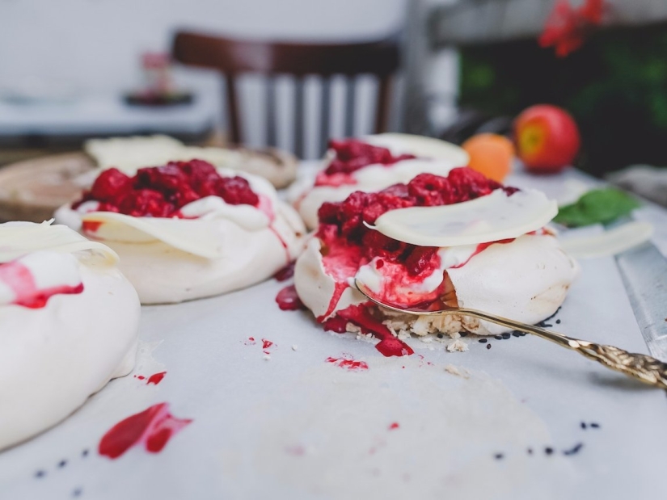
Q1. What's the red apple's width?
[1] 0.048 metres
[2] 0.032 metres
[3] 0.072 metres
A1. [3]

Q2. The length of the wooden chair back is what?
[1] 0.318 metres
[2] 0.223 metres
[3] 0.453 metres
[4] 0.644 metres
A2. [1]

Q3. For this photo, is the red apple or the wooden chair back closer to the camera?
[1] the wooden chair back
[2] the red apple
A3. [2]

